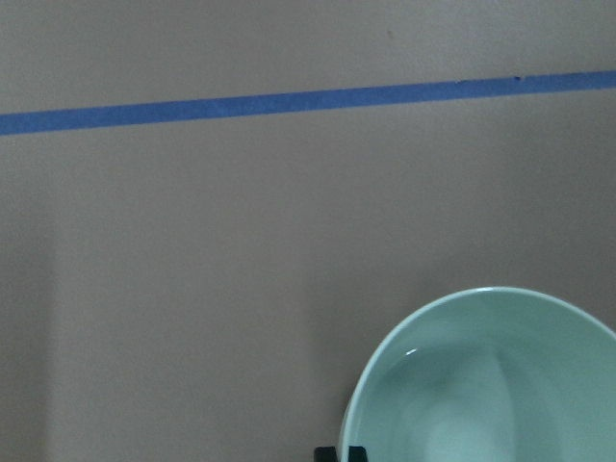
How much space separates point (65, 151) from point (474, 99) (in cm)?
18.7

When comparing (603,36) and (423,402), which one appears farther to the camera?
(603,36)

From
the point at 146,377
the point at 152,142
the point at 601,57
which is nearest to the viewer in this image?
the point at 146,377

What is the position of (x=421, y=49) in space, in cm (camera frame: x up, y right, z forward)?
(9.0, 5.5, 21.8)

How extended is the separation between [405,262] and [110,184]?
5.12 inches

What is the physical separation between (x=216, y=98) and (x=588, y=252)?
0.182 m

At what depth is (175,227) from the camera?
0.188 meters

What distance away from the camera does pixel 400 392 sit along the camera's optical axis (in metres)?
0.177

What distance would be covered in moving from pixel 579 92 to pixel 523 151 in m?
0.047

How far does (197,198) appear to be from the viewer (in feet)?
0.627

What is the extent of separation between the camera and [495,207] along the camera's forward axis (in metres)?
0.203

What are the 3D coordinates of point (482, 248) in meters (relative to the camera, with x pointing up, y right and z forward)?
(-0.007, 0.077, 0.198)

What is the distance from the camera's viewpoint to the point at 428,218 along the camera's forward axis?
19.9cm

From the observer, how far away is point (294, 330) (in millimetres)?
183

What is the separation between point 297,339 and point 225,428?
0.044 m

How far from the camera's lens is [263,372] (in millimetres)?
178

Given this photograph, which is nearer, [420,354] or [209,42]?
[420,354]

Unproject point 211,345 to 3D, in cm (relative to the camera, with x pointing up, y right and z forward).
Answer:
(-4.4, -3.9, 17.9)

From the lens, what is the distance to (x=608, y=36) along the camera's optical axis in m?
0.230

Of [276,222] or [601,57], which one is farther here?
[601,57]

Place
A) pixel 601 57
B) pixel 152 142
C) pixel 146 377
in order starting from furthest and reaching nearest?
pixel 601 57
pixel 152 142
pixel 146 377

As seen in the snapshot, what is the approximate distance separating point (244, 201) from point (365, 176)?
5.5 centimetres

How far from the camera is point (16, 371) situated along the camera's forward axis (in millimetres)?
170
